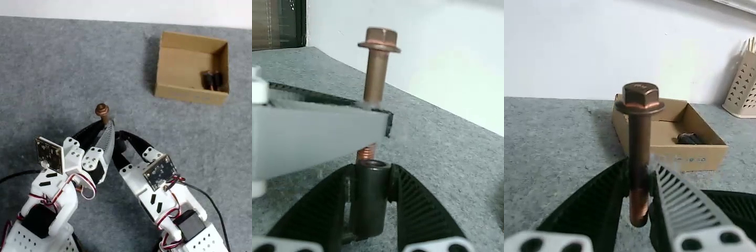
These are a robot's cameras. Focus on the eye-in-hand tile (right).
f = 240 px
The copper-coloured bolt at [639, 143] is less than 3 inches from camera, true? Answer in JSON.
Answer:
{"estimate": false}
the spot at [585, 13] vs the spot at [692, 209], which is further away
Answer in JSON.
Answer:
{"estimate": "spot at [585, 13]"}
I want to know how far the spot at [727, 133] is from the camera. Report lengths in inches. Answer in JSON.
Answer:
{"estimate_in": 20.4}
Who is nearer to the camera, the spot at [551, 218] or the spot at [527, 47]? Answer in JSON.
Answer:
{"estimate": "spot at [551, 218]"}
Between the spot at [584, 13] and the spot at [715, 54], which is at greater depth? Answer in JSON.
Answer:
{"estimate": "spot at [715, 54]"}
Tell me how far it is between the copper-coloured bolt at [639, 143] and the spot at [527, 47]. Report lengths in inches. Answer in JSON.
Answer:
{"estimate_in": 15.0}
